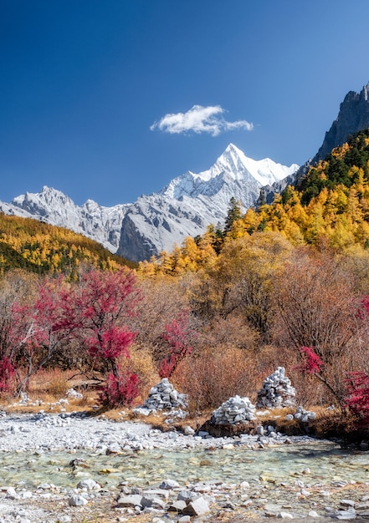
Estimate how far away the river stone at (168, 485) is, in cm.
719.5
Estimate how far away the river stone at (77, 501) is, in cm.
625.8
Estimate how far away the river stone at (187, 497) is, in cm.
646.5
